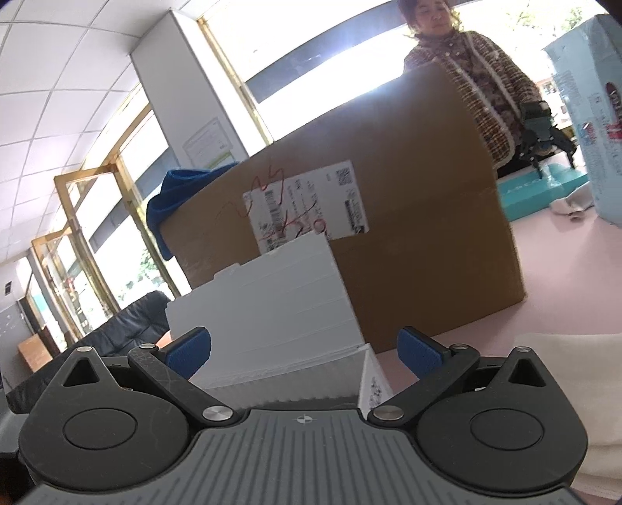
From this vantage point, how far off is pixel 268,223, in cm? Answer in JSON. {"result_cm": 33.3}
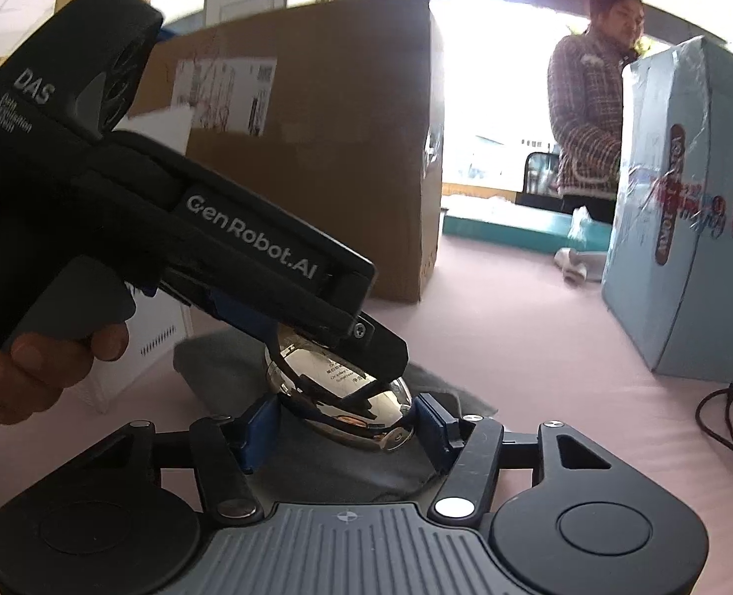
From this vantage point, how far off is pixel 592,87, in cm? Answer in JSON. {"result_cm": 71.3}
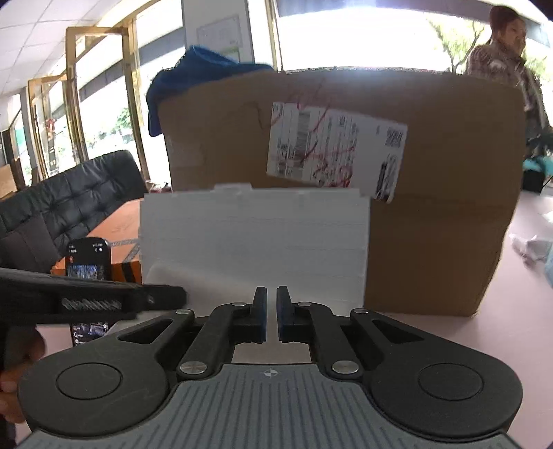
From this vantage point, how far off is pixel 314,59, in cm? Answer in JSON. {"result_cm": 227.4}
